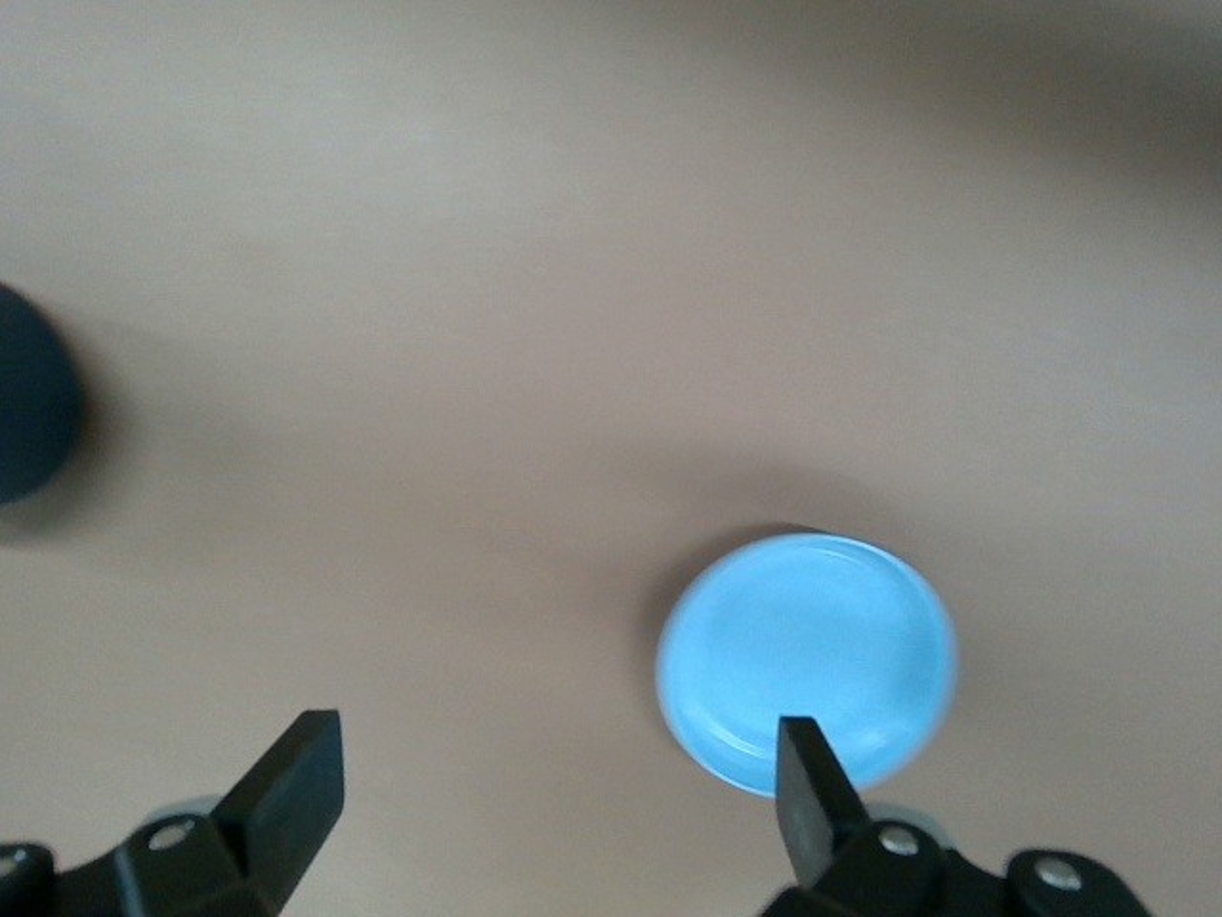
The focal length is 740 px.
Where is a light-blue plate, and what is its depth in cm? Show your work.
Location: (804, 625)
Edge pixels: (658, 671), (955, 653)
Apparent span = sqrt((955 - 658)**2 + (671 - 653)**2) = 298 px
Physical span ~ 20.6 cm
Depth = focal length * physical span / apparent span = 740 * 20.6 / 298 = 51.2 cm
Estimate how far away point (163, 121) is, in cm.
46.2
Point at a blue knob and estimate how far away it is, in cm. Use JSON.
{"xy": [41, 386], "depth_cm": 46.5}
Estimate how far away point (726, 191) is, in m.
0.47
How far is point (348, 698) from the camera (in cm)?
54.4
